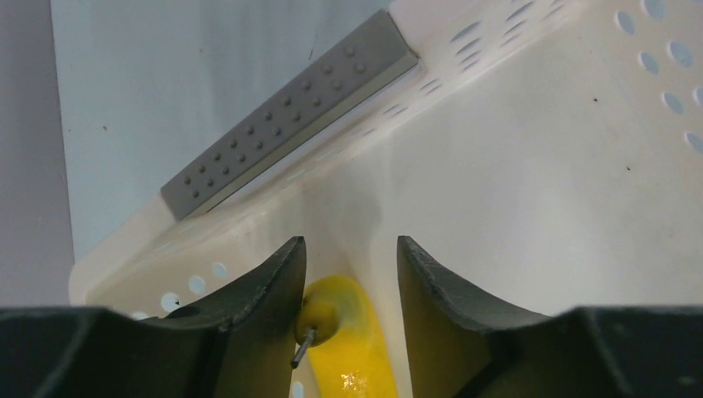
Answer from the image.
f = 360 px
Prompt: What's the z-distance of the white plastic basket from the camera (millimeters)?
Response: 145 mm

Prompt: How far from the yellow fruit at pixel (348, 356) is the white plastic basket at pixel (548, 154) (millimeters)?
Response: 122 mm

